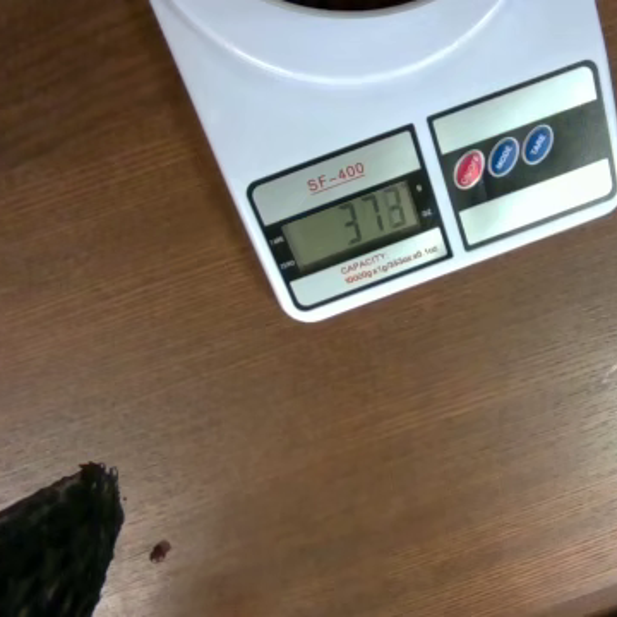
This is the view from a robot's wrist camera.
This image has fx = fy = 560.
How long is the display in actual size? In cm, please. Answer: ~5.1 centimeters
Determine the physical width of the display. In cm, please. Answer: ~2.0 centimeters
